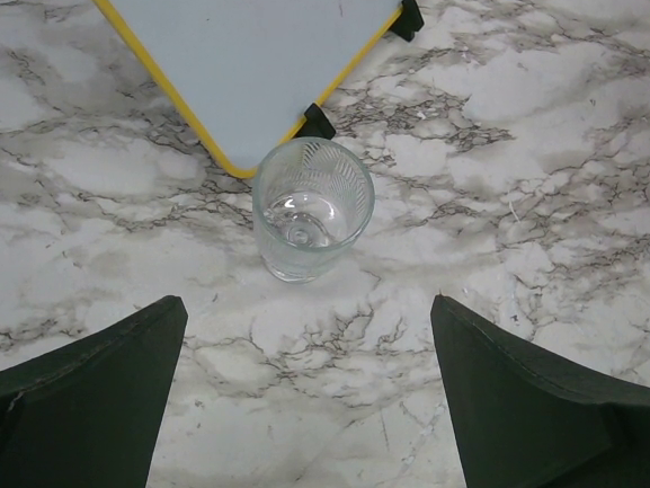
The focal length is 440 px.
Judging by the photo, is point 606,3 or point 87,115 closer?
point 87,115

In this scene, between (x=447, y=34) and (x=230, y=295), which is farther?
(x=447, y=34)

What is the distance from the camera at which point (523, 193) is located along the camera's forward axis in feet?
1.302

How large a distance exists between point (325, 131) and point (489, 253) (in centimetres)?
17.2

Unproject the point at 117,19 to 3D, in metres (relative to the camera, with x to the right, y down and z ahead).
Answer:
(-0.112, -0.121, 0.238)

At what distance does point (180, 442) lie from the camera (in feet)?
0.985

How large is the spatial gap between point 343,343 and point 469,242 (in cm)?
13.9

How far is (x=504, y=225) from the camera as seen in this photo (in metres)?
0.384

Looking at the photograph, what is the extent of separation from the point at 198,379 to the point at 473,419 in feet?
0.813

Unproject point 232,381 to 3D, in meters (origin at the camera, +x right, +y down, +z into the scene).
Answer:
(-0.066, 0.099, 0.316)

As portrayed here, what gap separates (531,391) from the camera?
78mm

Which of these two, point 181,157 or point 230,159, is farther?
point 181,157

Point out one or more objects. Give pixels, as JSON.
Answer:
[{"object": "clear tumbler", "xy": [311, 209]}]

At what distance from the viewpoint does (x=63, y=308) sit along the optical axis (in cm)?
31.4

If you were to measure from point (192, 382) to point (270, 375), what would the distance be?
56mm

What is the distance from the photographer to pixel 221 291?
333 millimetres

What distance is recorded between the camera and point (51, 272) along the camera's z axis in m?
0.319

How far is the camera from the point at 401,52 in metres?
0.421
